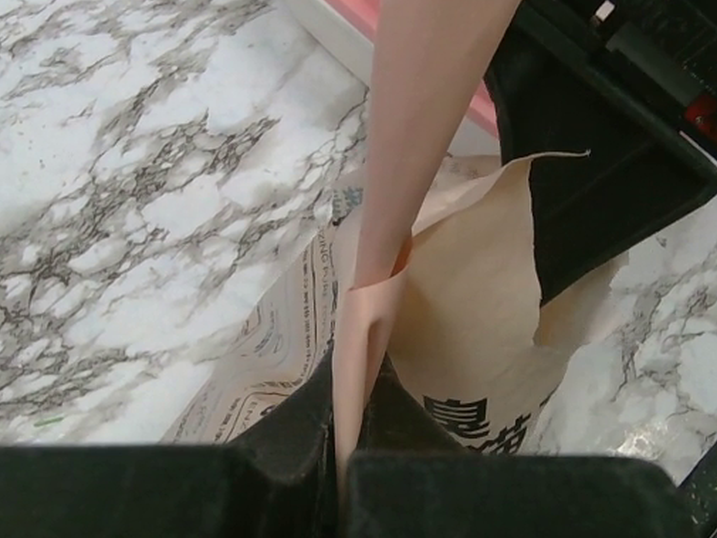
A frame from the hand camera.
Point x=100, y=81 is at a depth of 0.46 m.
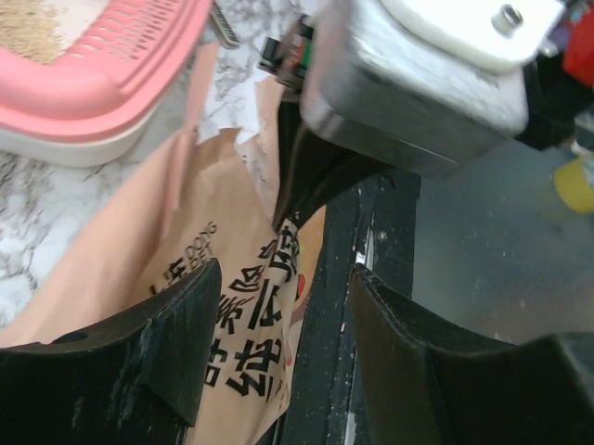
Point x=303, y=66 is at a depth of 0.12 m.
